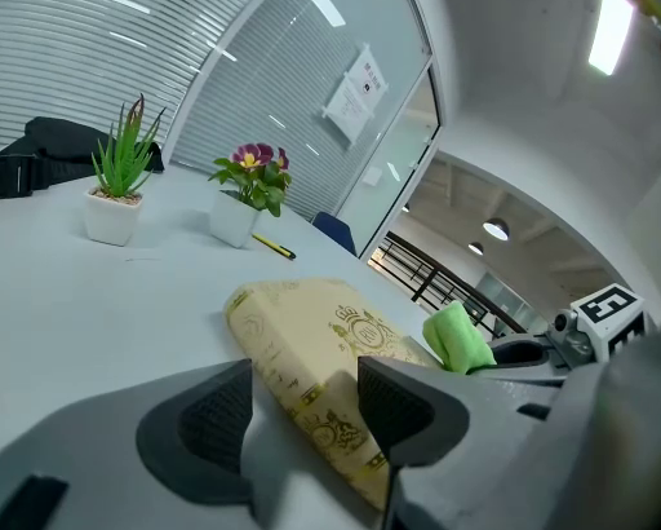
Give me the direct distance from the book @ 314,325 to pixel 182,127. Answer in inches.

29.9 in

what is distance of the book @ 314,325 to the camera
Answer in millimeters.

136 mm

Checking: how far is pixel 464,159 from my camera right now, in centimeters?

186.0 cm

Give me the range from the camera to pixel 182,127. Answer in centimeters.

45.4 cm

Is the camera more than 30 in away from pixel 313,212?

Yep

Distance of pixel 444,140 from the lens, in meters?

1.957 m

